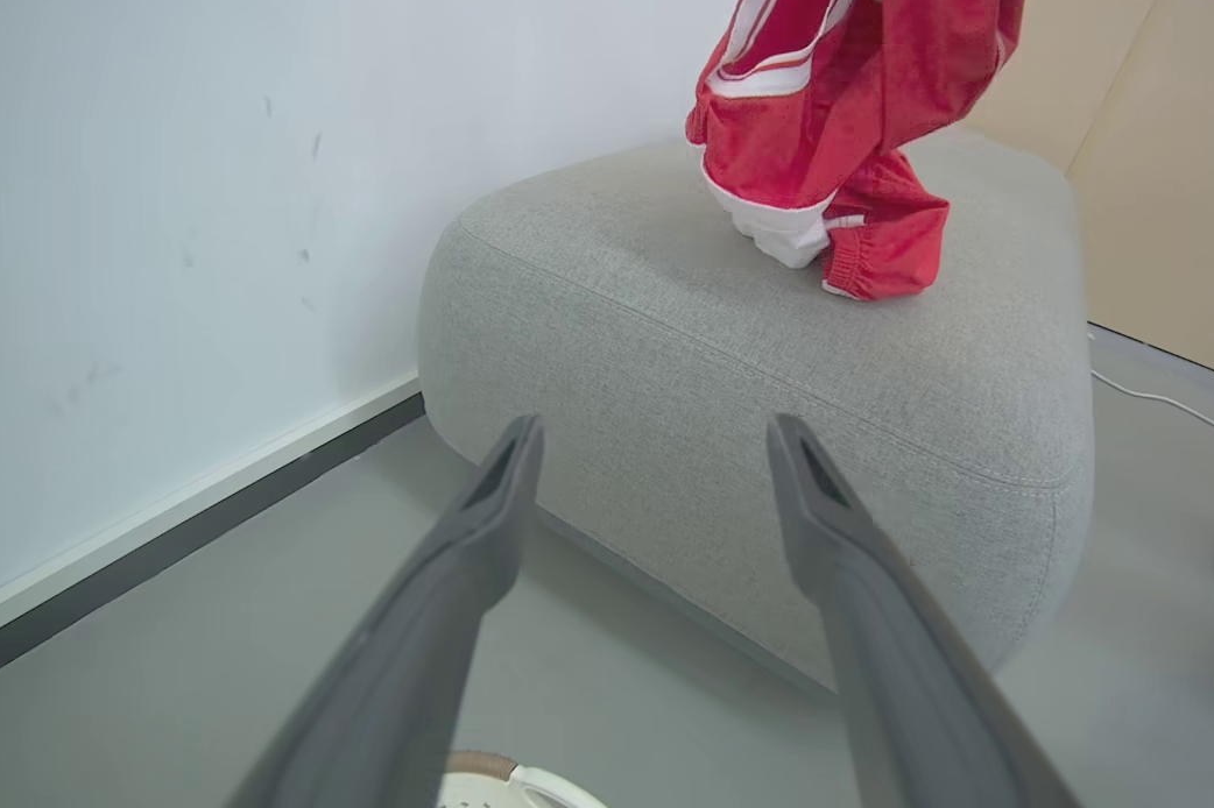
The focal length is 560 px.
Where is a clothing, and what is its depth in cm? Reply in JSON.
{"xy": [853, 64], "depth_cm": 34.4}
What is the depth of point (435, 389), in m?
0.509
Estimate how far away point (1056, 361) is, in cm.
41.2
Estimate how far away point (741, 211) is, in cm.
37.4
